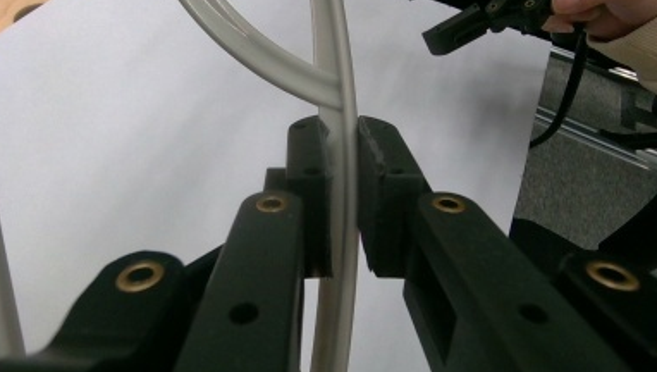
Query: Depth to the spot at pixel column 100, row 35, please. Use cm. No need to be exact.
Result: 36
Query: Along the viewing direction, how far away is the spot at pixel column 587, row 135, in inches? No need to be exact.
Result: 51
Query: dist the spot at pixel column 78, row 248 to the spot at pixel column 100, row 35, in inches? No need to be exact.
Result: 9
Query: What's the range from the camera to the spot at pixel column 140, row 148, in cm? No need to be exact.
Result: 30
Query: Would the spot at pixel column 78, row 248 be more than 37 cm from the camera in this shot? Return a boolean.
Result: False
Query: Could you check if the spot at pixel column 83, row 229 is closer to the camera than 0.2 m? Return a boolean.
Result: False
